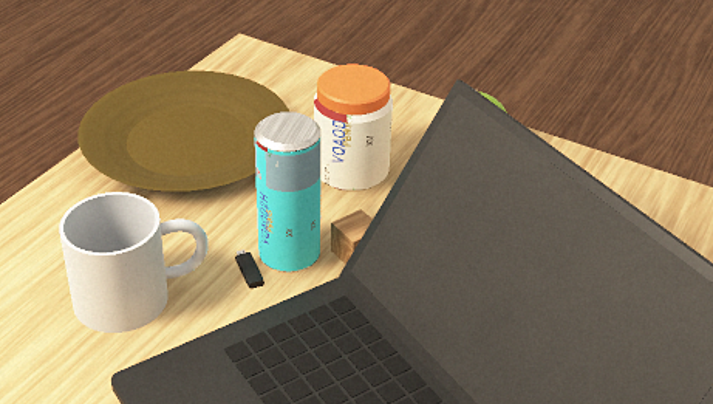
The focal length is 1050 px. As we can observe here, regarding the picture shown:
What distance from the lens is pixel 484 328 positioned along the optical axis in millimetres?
771

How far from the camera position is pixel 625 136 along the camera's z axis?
268.8 centimetres

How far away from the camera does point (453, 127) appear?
0.823 metres

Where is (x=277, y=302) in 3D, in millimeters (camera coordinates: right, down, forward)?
(-65, 83, 868)

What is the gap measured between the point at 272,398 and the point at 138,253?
150 millimetres

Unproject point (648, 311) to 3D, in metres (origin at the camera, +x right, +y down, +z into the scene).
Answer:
(0.189, 0.071, 0.687)

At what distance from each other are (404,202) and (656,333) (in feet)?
0.786

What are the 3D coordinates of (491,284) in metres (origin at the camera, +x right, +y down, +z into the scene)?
(0.098, 0.060, 0.774)

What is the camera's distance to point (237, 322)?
0.832 meters

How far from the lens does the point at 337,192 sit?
98.5 centimetres

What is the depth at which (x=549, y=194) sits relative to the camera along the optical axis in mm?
753

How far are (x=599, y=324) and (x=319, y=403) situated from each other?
0.685 ft

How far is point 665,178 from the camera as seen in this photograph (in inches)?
39.98

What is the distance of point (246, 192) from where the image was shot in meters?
0.981

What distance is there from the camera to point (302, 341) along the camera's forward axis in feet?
2.686
